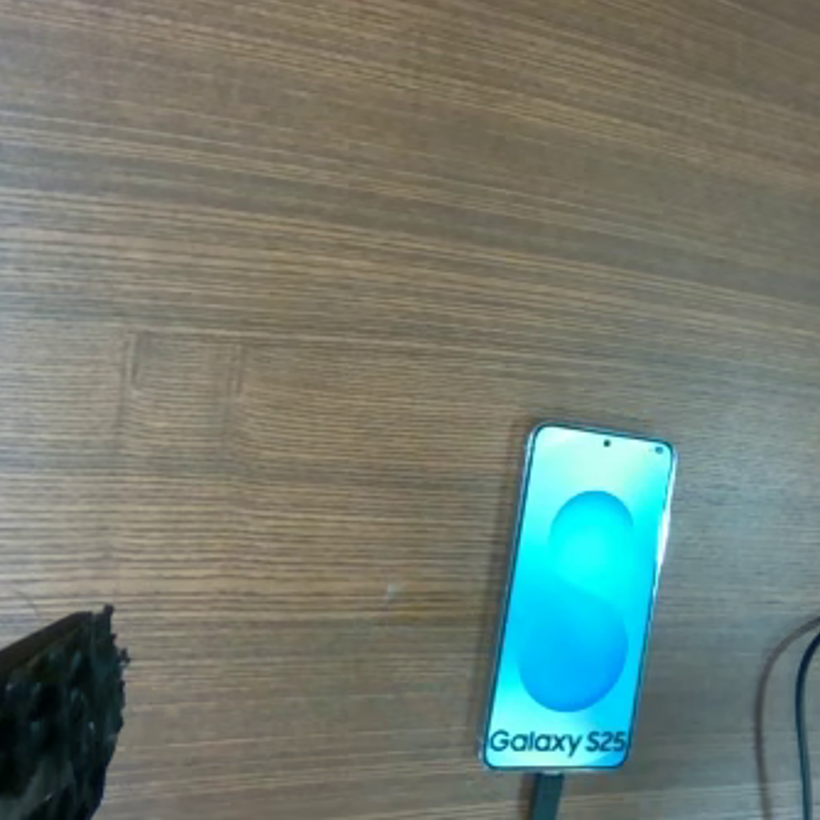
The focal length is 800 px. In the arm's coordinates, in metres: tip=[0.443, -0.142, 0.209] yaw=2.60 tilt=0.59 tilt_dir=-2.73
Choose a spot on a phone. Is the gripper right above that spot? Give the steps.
Phone: pixel (600, 475)
Where the gripper would land: (294, 474)
Offset right in the picture ≈ 0.127 m
Offset up in the picture ≈ -0.004 m
Picture right, in the arm's axes = (cos(yaw), sin(yaw)) = (cos(2.60), sin(2.60)) = (-0.857, 0.516)
Picture up, in the arm's axes = (-sin(yaw), cos(yaw)) = (-0.516, -0.857)
Move = offset right × picture right + offset up × picture up = 0.127 × (-0.857, 0.516) + (-0.004) × (-0.516, -0.857) = (-0.107, 0.069) m
Target = tip + move = (0.443, -0.142) + (-0.107, 0.069) = (0.336, -0.073) m
Distance to move = √((-0.107)² + 0.069²) = 0.127 m
Lined up (within 0.02 m)? 0.127 ≥ 0.02, so no
